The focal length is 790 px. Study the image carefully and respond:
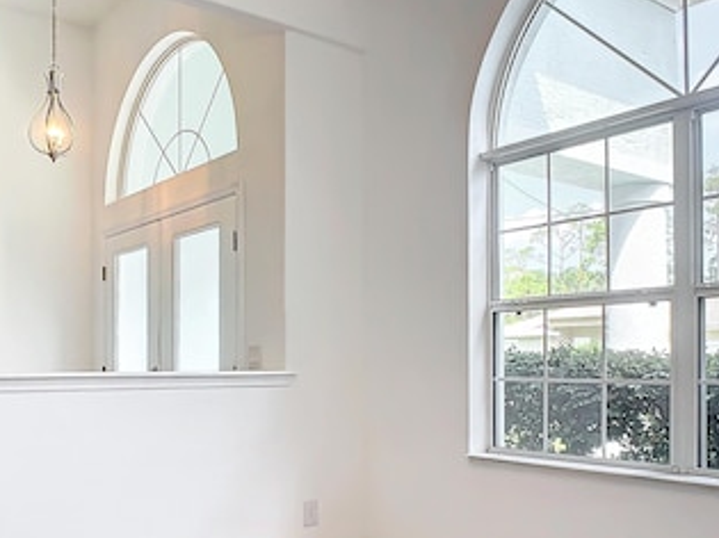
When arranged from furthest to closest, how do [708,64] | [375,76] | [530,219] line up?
[375,76]
[530,219]
[708,64]

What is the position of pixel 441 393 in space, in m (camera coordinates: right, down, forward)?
(0.38, 0.59, 3.70)

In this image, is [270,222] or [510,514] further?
[270,222]

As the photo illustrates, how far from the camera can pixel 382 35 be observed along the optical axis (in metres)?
4.20

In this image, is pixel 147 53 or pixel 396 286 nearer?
pixel 396 286

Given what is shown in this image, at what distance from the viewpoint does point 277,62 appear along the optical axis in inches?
161

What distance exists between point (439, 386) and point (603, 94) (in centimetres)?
142

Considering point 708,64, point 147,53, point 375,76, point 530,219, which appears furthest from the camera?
point 147,53

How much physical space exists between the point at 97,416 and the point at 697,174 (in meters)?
2.49

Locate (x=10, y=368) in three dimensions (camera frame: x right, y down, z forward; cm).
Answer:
(-257, 73, 555)

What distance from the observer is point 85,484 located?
3.11 metres

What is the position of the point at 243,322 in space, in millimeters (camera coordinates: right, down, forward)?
(-627, 291, 4175)

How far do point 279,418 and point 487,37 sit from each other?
6.47ft

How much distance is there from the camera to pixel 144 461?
3.30 m

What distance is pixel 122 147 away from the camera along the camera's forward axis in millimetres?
5829

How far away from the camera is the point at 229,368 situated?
436 centimetres

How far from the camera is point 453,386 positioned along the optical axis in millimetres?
3648

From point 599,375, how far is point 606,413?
0.16 metres

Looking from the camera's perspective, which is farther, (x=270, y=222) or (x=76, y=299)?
(x=76, y=299)

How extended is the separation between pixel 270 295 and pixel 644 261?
1757 millimetres

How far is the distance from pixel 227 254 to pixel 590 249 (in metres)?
1.97

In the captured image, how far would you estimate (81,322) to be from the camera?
19.6 feet

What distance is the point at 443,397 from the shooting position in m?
3.69
